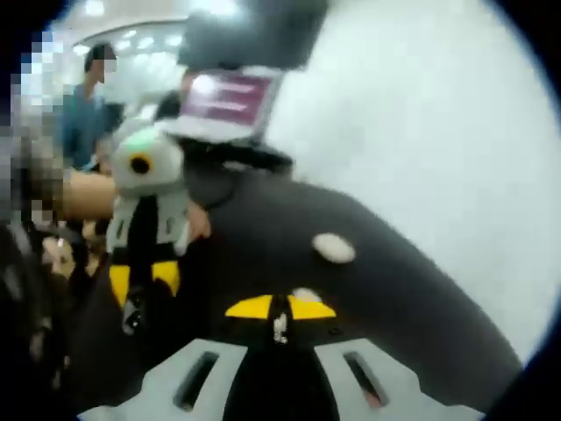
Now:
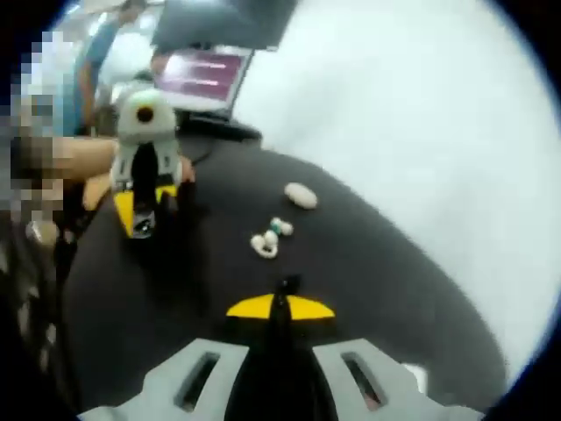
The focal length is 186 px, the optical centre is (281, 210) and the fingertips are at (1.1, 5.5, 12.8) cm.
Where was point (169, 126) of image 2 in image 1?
[172, 177]
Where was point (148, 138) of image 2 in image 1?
[148, 190]
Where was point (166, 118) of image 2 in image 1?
[167, 168]
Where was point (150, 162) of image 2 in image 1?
[152, 221]
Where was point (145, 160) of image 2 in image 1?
[147, 217]
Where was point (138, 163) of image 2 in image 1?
[138, 222]
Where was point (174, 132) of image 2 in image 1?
[181, 181]
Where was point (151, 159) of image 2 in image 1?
[152, 217]
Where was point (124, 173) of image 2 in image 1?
[121, 236]
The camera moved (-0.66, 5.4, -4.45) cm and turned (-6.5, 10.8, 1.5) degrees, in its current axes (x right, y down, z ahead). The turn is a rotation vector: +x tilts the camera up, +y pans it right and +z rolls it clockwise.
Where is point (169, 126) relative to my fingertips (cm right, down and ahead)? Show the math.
Match in image 1: (172, 177)
Lens distortion: too large to triangulate
Estimated depth ≈ 17.5 cm
Right of the camera ≈ -13.2 cm
Down from the camera ≈ -10.0 cm
From the fingertips = (right, down, depth) − fingertips = (-13.2, -10.0, 17.5) − (1.1, 5.5, 12.8) = (-14.3, -15.5, 4.7) cm
Is that point where the fingertips would close? no
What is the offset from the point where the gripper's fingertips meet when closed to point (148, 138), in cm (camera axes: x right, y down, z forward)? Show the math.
Match in image 1: (148, 190)
Lens distortion: too large to triangulate
Estimated depth ≈ 16.8 cm
Right of the camera ≈ -15.8 cm
Down from the camera ≈ -8.7 cm
From the fingertips = (right, down, depth) − fingertips = (-15.8, -8.7, 16.8) − (1.1, 5.5, 12.8) = (-16.9, -14.2, 4.0) cm
Is that point where the fingertips would close? no
